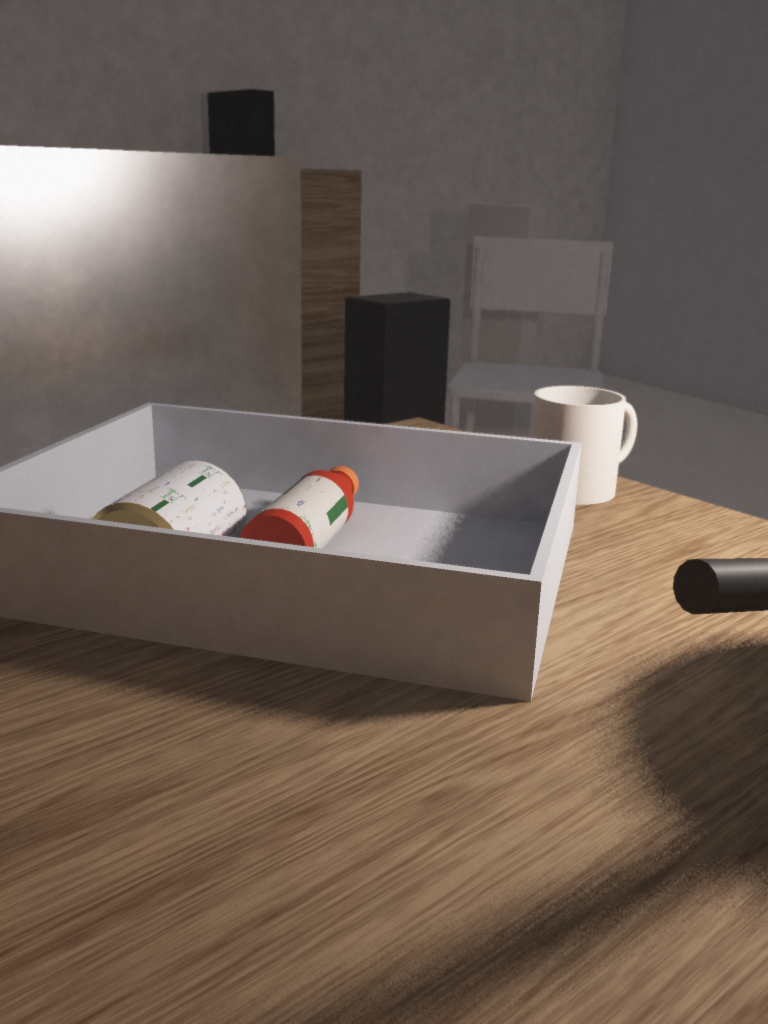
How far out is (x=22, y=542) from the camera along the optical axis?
0.601m

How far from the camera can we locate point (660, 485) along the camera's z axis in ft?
11.100

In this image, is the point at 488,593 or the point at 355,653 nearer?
the point at 488,593

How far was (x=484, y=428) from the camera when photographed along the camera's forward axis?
357.7 centimetres

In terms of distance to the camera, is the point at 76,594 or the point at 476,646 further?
the point at 76,594

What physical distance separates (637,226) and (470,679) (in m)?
4.818

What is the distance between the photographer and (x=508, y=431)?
3487 mm

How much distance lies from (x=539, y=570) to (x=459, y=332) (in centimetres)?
438.4

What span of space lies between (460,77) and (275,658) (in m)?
4.352

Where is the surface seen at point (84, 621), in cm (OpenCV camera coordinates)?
(-19.3, 7.0, 60.8)

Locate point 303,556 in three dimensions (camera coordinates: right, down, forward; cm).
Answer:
(-4.7, 2.6, 55.0)

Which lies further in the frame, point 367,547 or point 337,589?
point 367,547

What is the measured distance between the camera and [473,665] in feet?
1.784

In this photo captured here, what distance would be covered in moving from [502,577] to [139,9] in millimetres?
3721

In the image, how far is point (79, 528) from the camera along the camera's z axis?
0.586 meters

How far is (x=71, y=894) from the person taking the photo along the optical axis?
0.389 m

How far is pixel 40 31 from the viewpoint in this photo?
3.396 metres

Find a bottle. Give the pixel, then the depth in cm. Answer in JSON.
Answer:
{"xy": [307, 510], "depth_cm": 69.0}
